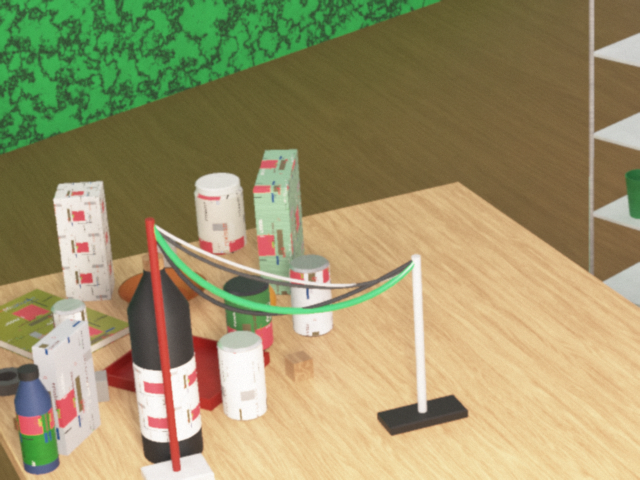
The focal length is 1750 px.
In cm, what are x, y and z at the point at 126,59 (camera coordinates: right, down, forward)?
(-66.7, -62.2, 602.2)

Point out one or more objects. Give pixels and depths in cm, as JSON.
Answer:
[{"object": "bottle", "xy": [153, 371], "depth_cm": 244.9}, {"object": "box", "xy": [69, 382], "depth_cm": 253.4}]

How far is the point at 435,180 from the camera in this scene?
17.467 ft

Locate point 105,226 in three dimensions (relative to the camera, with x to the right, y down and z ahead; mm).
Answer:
(-370, -23, 3012)

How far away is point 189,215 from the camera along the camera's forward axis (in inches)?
204.36

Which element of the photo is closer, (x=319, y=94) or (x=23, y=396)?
(x=23, y=396)

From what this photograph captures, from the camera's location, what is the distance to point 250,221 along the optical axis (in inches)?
201.64

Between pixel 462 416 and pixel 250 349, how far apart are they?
32.8 cm

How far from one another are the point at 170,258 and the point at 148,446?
1.062ft

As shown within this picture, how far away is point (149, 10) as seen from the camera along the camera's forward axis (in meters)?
6.04

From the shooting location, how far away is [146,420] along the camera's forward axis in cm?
249.3

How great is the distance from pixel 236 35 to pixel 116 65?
546 mm

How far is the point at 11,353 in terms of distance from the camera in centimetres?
286.5

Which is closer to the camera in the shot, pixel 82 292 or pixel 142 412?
pixel 142 412

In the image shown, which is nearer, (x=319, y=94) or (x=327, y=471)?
(x=327, y=471)

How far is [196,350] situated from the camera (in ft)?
9.28

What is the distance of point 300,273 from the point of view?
2.81m

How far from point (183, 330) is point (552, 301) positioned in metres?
0.75
